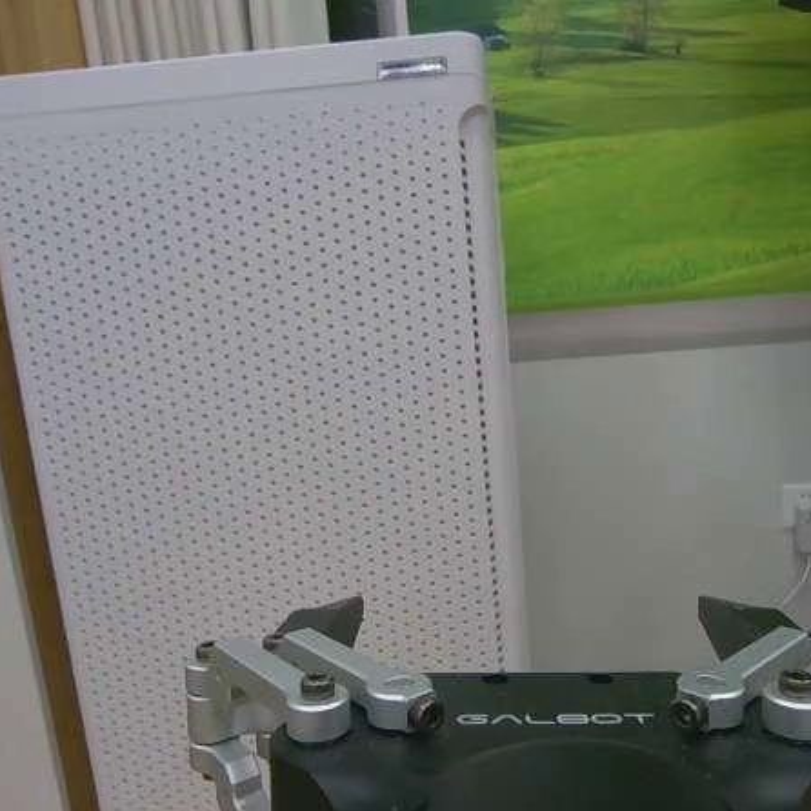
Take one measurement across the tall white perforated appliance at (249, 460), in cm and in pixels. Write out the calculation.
Actual size ~ 54.6 cm
Opposite edges: (38, 482), (512, 434)
Size in the image = sqrt((512 - 38)**2 + (482 - 434)**2) = 476 px
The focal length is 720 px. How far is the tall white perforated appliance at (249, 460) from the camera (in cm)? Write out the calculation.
Depth = focal length * actual size / size in the image = 720 * 54.6 / 476 = 82.6 cm
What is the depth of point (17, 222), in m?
0.762
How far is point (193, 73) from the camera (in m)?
0.718
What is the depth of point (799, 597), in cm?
133.9
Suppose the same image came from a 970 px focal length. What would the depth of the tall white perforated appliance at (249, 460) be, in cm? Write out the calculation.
Depth = focal length * actual size / size in the image = 970 * 54.6 / 476 = 111.3 cm
